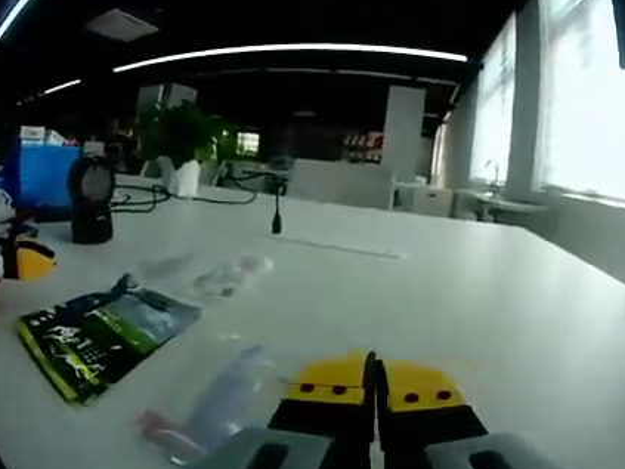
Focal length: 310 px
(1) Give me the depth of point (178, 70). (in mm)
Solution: 4647 millimeters
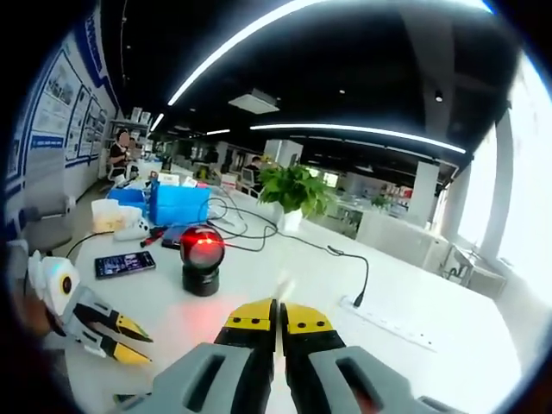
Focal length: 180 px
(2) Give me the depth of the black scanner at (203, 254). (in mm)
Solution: 307 millimeters
